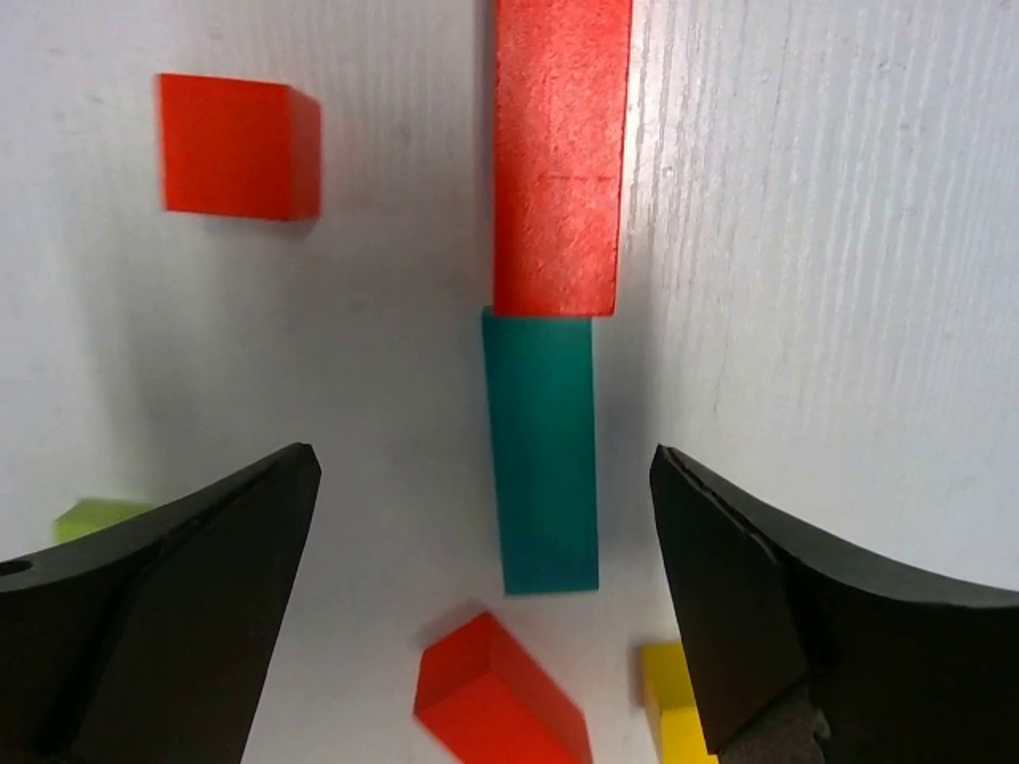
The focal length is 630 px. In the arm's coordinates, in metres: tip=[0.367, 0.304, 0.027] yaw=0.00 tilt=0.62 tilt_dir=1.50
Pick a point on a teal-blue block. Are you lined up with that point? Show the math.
Teal-blue block: at (538, 358)
Going straight down, the gripper lands at: (483, 456)
Gap right in the image ≈ 0.013 m
Gap up in the image ≈ 0.025 m
Image right, in the arm's axes = (cos(yaw), sin(yaw)) = (cos(0.00), sin(0.00)) = (1.000, 0.000)
Image up, in the arm's axes = (-sin(yaw), cos(yaw)) = (0.000, 1.000)
Move = gap right * image right + gap up * image up = 0.013 * (1.000, 0.000) + 0.025 * (0.000, 1.000) = (0.013, 0.025) m
New position = tip + move = (0.367, 0.304) + (0.013, 0.025) = (0.380, 0.329) m
Length of the move = sqrt(0.013^2 + 0.025^2) = 0.028 m
Lined up (within 0.02 m)? 0.028 >= 0.02, so no
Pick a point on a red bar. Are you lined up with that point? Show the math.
Red bar: at (561, 48)
Going straight down, the gripper lands at: (483, 456)
Gap right in the image ≈ 0.015 m
Gap up in the image ≈ 0.087 m
Image right, in the arm's axes = (cos(yaw), sin(yaw)) = (cos(0.00), sin(0.00)) = (1.000, 0.000)
Image up, in the arm's axes = (-sin(yaw), cos(yaw)) = (0.000, 1.000)
Move = gap right * image right + gap up * image up = 0.015 * (1.000, 0.000) + 0.087 * (0.000, 1.000) = (0.015, 0.087) m
New position = tip + move = (0.367, 0.304) + (0.015, 0.087) = (0.382, 0.391) m
Length of the move = sqrt(0.015^2 + 0.087^2) = 0.088 m
Lined up (within 0.02 m)? 0.088 >= 0.02, so no
